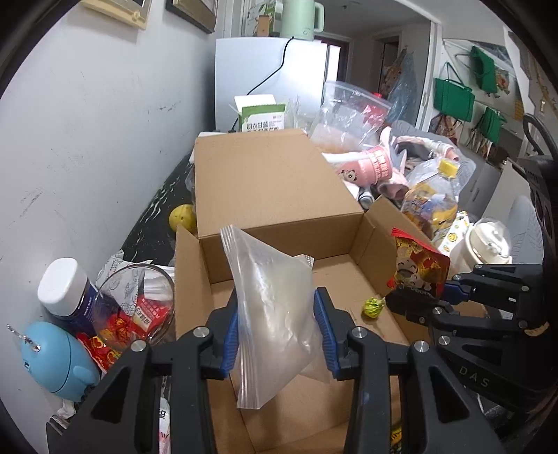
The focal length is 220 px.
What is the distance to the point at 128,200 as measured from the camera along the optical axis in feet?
1.209

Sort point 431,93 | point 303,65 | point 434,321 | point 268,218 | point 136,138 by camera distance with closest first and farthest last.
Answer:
point 434,321
point 268,218
point 136,138
point 303,65
point 431,93

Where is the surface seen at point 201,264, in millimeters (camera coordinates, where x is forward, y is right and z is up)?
(223, -83, -31)

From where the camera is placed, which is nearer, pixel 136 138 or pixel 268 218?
pixel 268 218

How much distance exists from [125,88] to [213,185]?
1.029 feet

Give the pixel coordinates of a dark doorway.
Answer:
[337, 43]

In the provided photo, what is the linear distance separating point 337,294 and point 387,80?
2.409 meters

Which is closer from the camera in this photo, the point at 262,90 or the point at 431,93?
the point at 262,90

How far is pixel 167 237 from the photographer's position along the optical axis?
1.163 ft

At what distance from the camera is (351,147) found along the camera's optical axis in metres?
0.494

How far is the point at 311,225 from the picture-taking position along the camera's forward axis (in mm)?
280

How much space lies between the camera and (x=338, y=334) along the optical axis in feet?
0.257

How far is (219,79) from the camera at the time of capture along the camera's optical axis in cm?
67.3

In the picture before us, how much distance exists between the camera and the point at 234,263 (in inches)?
4.27

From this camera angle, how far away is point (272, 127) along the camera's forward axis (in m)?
0.536

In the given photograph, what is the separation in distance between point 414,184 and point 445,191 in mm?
264

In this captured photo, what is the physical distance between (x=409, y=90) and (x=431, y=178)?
197.3 cm

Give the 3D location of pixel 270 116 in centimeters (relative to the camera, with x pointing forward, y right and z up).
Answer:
(51.4, -1.9, 32.3)
